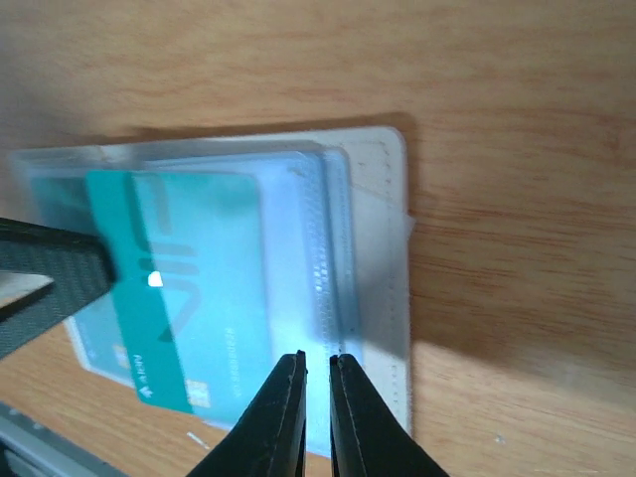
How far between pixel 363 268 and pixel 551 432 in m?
0.061

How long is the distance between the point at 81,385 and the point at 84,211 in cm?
11.8

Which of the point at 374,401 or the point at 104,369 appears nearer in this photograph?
the point at 374,401

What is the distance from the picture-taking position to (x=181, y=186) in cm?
10.4

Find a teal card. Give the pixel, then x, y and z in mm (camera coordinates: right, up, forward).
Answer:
(179, 288), at (-41, -16, 116)

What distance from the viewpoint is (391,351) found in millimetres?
108

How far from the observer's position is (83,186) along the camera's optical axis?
0.133 m

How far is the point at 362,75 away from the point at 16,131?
14.3cm

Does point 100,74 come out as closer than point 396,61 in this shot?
No

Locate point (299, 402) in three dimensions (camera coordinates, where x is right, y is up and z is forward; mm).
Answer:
(-3, -32, 75)

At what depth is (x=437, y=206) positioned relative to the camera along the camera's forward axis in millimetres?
89

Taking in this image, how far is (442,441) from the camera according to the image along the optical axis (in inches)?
4.38

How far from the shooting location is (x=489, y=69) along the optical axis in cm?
7.6

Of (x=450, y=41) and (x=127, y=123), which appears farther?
(x=127, y=123)

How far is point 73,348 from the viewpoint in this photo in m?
0.192

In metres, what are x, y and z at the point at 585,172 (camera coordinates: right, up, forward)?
(0.052, 0.012, 0.074)

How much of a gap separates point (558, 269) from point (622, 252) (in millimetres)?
11

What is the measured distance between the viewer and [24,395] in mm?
244
